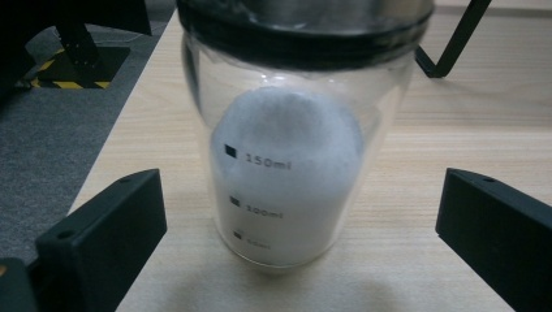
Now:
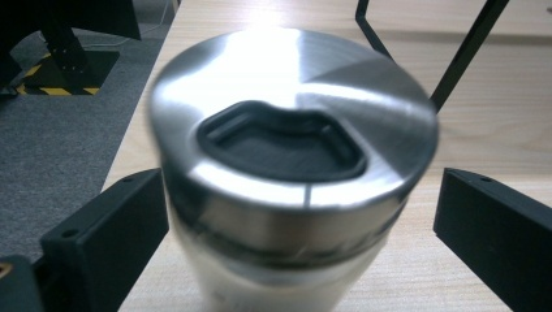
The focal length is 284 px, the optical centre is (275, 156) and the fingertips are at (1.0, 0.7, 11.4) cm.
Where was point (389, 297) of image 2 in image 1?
[397, 228]
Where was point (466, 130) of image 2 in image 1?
[480, 88]
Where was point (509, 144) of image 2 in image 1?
[525, 101]
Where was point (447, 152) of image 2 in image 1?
[461, 106]
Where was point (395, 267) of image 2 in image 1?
[403, 202]
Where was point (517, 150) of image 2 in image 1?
[534, 106]
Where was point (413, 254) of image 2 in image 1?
[422, 191]
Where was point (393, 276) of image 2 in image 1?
[402, 208]
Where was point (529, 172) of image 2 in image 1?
[548, 125]
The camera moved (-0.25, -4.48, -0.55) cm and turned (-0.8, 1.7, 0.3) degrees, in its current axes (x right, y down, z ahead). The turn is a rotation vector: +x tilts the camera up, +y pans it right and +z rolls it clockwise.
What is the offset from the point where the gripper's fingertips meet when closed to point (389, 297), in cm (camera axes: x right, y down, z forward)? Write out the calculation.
Match in image 1: (397, 228)
Lens distortion: small
Corrected for the turn = (397, 228) rotated by (0.8, -1.7, -0.3) degrees = (387, 222)
Parallax in y = 222 − 297 = -75 px
Pixels from centre = 222 − 156 = 66 px
Depth = (focal length × move down − pixels from centre × move ahead) ÷ parallax = (284 × (-4.48) − 66 × (-0.55)) ÷ (-75) = (-1272.32 − (-36.3)) ÷ (-75) = -1236.02 ÷ (-75) = 16.5 cm
Right of the camera = (x − centre x) × depth ÷ focal length = (389 − 275) × 16.5 ÷ 284 = 6.6 cm
Down from the camera = (y − centre y) × depth ÷ focal length = (297 − 156) × 16.5 ÷ 284 = 8.2 cm
From the fingertips = (right, down, depth) − fingertips = (6.6, 8.2, 16.5) − (1.0, 0.7, 11.4) = (5.6, 7.5, 5.1) cm
Between the fingers? no
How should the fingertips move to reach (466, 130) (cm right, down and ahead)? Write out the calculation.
Match in image 1: (480, 88)
Lens distortion: small
Corrected for the turn = (480, 88) rotated by (0.8, -1.7, -0.3) degrees = (468, 84)
Parallax in y = 84 − 130 = -46 px
Pixels from centre = 84 − 156 = -72 px
Depth = (focal length × move down − pixels from centre × move ahead) ÷ parallax = (284 × (-4.48) − (-72) × (-0.55)) ÷ (-46) = (-1272.32 − 39.6) ÷ (-46) = -1311.92 ÷ (-46) = 28.5 cm
Right of the camera ≈ 19.4 cm
Down from the camera ≈ -2.6 cm
From the fingertips = (right, down, depth) − fingertips = (19.4, -2.6, 28.5) − (1.0, 0.7, 11.4) = (18.4, -3.3, 17.1) cm
Between the fingers? no
